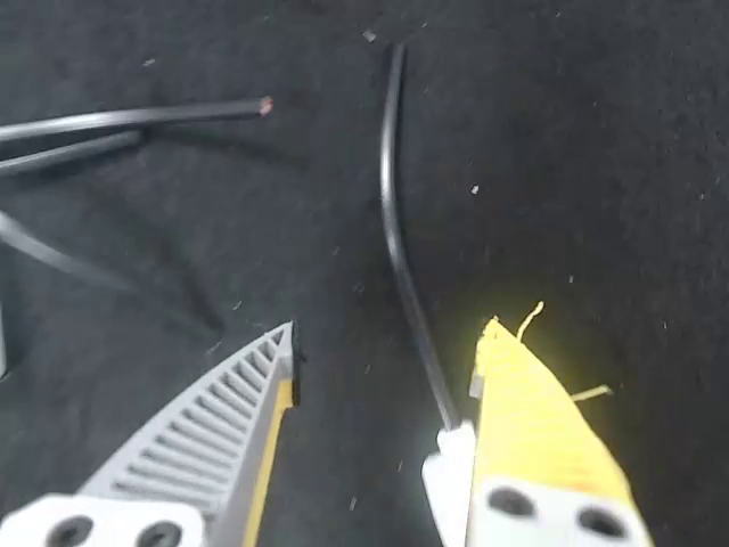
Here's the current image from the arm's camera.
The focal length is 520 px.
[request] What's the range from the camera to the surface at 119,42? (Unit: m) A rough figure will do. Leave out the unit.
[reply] 0.18
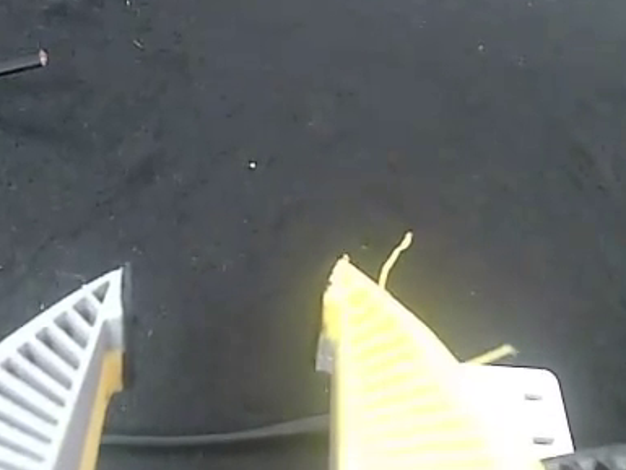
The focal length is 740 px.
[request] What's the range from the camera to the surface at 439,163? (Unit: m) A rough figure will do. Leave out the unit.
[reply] 0.29
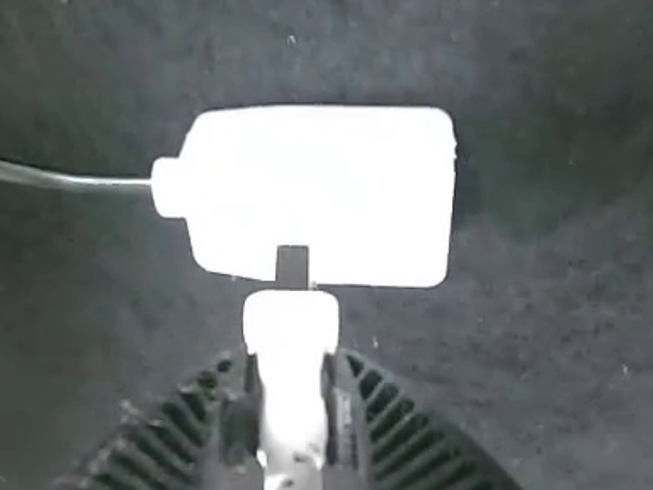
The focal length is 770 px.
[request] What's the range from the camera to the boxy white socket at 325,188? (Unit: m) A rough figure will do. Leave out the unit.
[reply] 0.14
